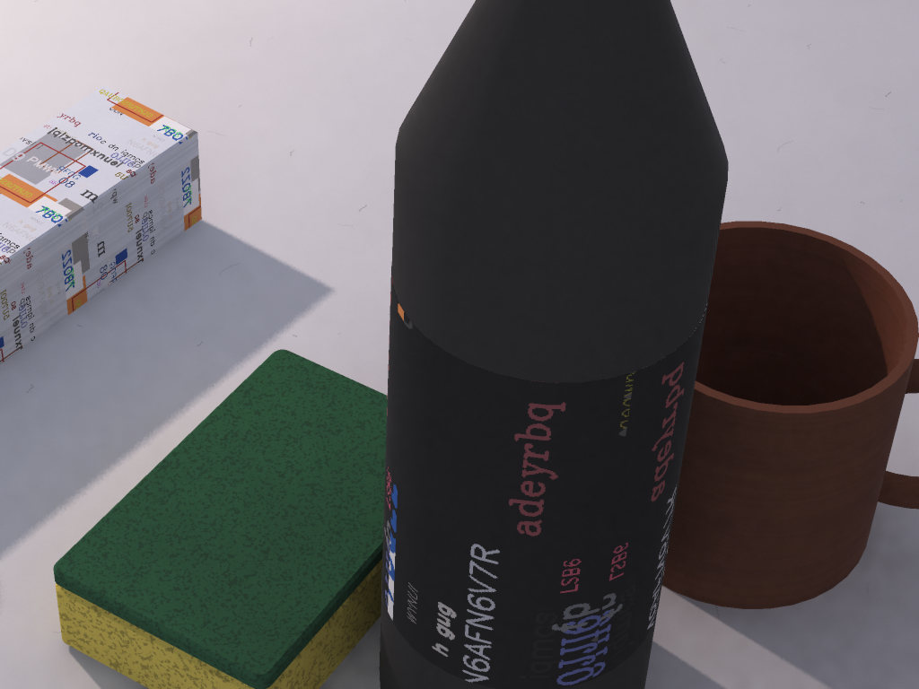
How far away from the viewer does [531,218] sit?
45.1cm

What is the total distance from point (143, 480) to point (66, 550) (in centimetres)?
4.0

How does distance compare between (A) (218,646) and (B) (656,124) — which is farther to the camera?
(A) (218,646)

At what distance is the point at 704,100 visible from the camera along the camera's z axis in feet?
1.541

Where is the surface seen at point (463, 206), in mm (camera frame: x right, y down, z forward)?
(1, -30, 457)

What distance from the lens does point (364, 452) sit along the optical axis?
2.049ft

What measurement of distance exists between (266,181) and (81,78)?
0.319 ft

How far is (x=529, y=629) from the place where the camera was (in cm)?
53.4

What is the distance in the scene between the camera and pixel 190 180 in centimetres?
73.6

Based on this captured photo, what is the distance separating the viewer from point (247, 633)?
0.571m

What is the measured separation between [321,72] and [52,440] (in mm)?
222

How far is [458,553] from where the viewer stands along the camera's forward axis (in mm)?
522

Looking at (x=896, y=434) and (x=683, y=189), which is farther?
(x=896, y=434)

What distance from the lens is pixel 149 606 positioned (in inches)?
22.69

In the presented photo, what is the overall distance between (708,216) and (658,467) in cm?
7.4

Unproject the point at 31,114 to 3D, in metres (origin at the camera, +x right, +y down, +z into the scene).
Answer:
(-0.161, -0.087, 0.796)

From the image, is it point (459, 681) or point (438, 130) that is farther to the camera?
point (459, 681)
